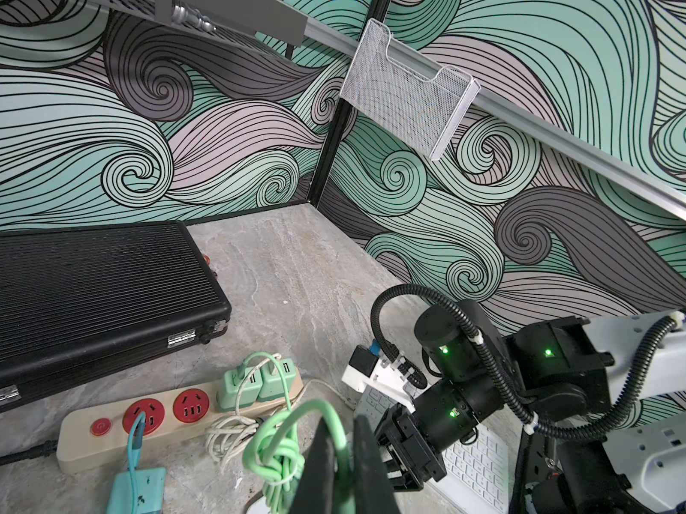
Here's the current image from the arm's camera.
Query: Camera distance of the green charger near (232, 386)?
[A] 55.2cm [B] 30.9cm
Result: B
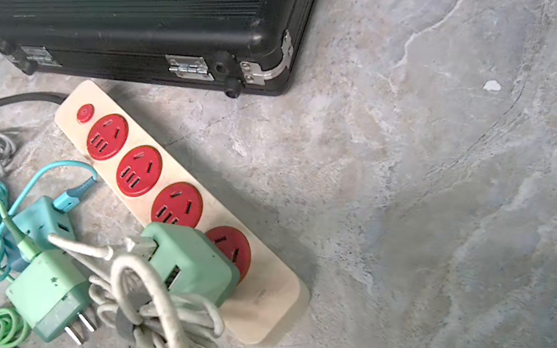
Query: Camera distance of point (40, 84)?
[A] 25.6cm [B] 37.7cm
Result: B
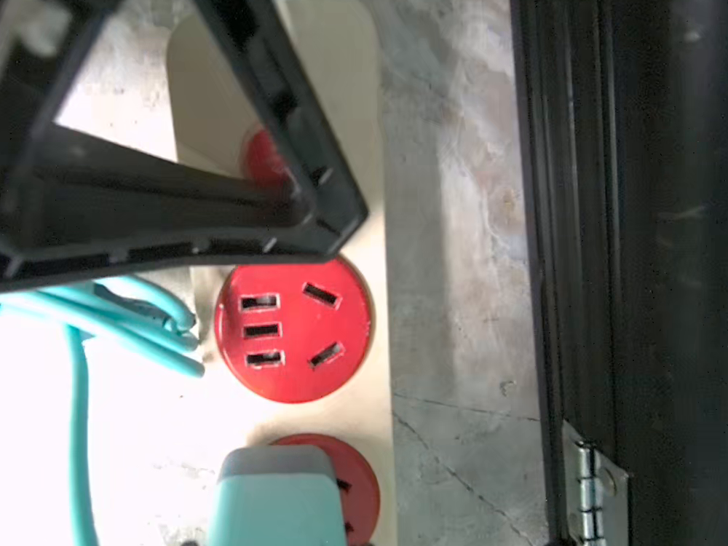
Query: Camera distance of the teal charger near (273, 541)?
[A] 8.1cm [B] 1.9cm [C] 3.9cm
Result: A
